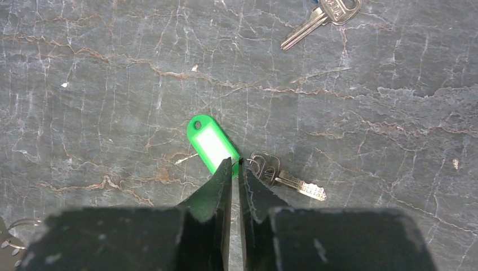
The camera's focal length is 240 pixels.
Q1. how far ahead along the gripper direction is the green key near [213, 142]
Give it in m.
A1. 0.016

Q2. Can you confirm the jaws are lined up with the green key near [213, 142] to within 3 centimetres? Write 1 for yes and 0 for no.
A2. 1

